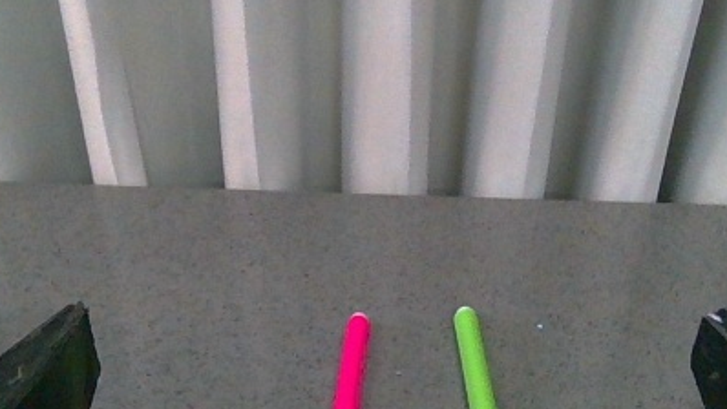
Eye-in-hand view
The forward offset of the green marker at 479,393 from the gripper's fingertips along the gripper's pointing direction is 22.8 cm.
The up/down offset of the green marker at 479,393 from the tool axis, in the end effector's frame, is 26.1 cm down.
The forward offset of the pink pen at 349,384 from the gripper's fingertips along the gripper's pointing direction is 23.6 cm.
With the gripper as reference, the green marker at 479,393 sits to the right.
